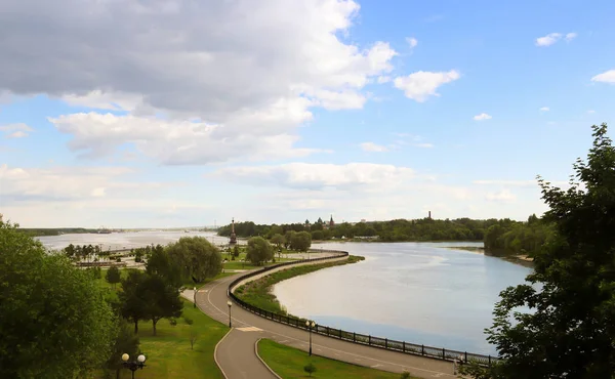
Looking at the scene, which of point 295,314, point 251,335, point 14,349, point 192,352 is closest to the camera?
point 14,349

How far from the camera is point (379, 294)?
66688mm

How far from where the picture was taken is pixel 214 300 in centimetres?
5625

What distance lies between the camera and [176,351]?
3142 centimetres

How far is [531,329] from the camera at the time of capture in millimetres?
14289

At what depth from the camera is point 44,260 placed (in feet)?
67.1

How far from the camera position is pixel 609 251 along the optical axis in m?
12.6

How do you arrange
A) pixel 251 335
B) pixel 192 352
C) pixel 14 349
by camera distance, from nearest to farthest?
pixel 14 349 < pixel 192 352 < pixel 251 335

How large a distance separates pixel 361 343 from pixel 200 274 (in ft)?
140

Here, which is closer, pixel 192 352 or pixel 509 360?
pixel 509 360

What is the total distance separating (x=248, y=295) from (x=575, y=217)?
54.8 meters

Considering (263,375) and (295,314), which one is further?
(295,314)

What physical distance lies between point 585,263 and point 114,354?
71.6 feet

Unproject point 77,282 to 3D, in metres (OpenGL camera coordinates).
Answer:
(-10.21, -4.12, -20.50)

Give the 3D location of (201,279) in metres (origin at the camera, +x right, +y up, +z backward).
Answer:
(-16.59, -14.02, -72.25)

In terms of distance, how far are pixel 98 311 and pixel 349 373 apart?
47.9 ft

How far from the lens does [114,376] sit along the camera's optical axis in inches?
982

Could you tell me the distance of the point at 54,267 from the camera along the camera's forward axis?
2041cm

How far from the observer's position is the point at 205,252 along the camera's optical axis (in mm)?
71625

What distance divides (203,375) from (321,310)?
30752 mm

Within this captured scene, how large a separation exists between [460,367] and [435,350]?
21082mm

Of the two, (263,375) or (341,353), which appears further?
(341,353)

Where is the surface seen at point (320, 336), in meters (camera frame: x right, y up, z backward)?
(1.03, -11.84, -37.19)
